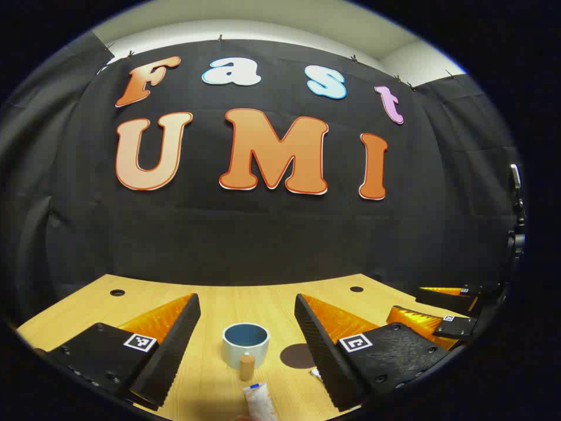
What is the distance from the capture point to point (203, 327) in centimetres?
32.1

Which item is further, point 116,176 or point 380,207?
point 380,207

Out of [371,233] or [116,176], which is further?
[371,233]

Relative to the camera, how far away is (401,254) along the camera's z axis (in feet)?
2.541

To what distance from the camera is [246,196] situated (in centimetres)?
63.4

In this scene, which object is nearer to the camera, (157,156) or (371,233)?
(157,156)

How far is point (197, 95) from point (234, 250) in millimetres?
701

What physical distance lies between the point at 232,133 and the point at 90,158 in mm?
667

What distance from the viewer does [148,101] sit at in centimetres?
49.6

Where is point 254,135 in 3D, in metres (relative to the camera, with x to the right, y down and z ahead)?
(-0.082, -0.302, 0.614)

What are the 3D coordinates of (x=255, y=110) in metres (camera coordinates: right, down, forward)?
(-0.076, -0.422, 0.603)

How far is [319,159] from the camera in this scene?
2.198 feet

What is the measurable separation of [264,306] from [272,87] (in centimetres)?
89.1

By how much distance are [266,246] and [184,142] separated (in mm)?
519

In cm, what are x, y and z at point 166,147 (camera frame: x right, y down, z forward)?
(-39.1, -26.4, 53.9)

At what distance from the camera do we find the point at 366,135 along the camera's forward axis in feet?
2.286

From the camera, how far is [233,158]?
0.602 meters

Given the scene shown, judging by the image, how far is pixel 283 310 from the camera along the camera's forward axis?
0.446 metres

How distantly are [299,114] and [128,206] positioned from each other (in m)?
0.775

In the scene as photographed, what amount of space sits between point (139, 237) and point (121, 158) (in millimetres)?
367

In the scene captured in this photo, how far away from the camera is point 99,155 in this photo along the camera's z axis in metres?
0.477
